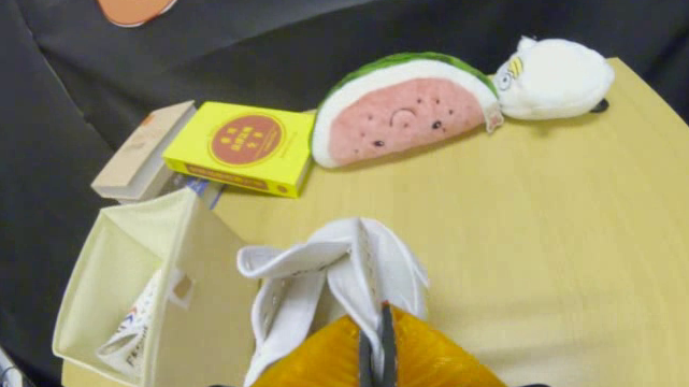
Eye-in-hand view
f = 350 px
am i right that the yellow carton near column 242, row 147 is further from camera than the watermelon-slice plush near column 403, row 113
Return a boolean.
True
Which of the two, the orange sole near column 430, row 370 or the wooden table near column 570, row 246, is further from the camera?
The wooden table.
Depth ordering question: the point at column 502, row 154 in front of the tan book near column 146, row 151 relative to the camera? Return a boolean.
True
